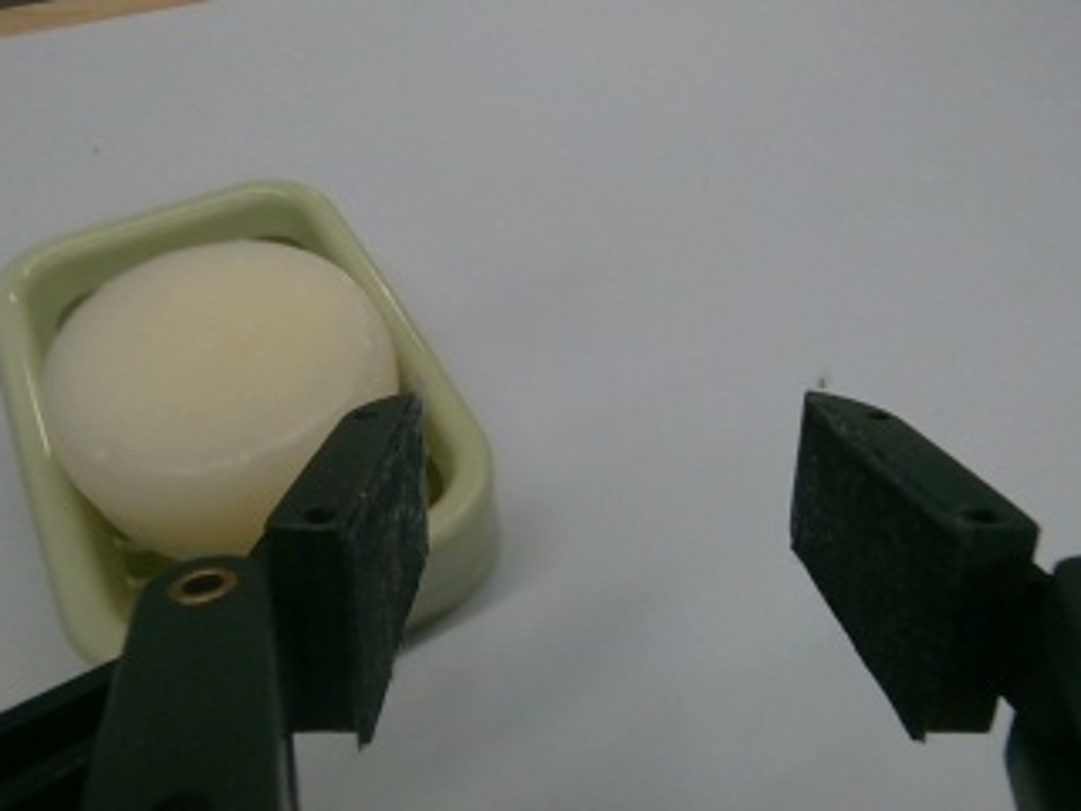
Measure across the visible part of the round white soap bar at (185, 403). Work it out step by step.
True span: about 6.4 cm
Endpoints: (96, 502), (319, 258)
Apparent span = sqrt((319 - 96)^2 + (502 - 258)^2) = 331 px
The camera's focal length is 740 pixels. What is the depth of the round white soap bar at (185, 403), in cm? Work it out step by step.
Distance from the camera = focal length * true span / apparent span = 740 * 6.4 / 331 = 14.3 cm
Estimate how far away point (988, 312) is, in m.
0.234
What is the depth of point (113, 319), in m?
0.146
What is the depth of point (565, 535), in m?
0.178
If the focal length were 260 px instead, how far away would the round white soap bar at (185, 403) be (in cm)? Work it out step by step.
Distance from the camera = focal length * true span / apparent span = 260 * 6.4 / 331 = 5.0 cm
